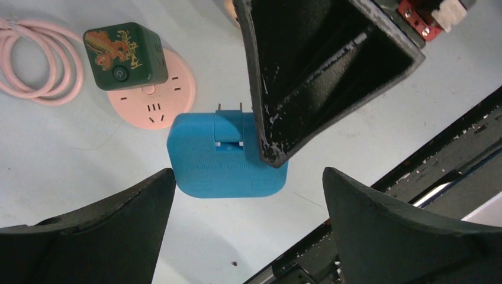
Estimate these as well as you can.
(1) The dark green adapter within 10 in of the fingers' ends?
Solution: Yes
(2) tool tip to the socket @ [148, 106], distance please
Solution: 8.2 in away.
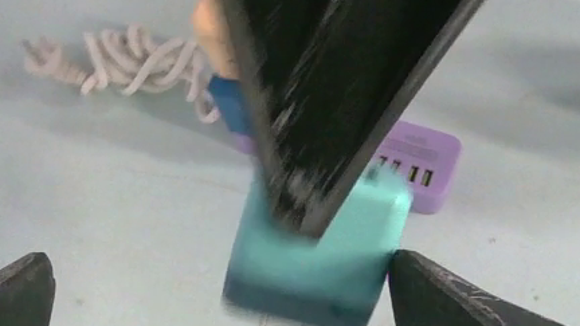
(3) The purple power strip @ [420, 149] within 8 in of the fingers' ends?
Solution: No
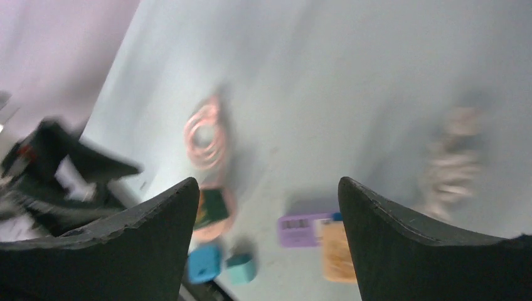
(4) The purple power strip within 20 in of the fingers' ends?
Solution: Yes
